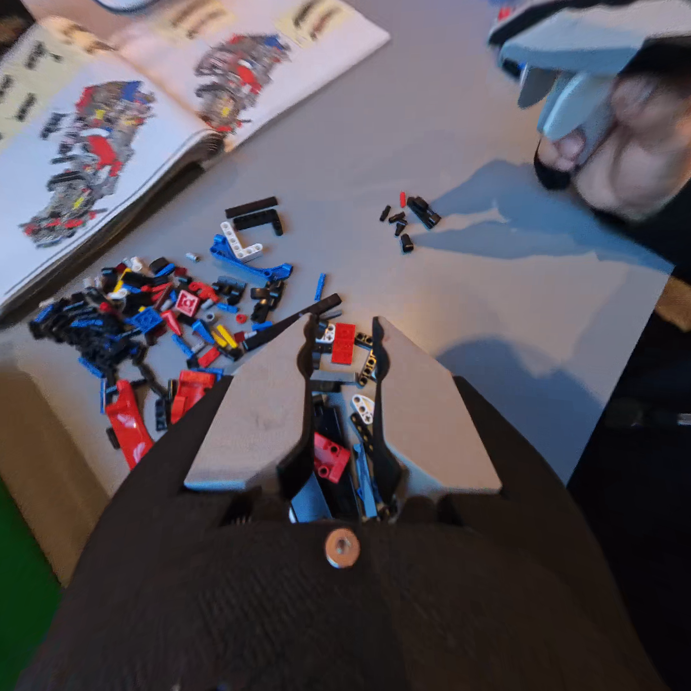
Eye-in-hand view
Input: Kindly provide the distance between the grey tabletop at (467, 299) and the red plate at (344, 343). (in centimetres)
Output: 11.8
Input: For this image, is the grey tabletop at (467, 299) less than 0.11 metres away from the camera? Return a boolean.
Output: false
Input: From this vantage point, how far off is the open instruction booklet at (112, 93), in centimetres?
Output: 25.5
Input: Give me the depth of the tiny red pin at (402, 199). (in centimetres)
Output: 27.4
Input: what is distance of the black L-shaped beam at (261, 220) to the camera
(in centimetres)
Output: 25.6
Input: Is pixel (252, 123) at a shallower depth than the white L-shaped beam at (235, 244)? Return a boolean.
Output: false
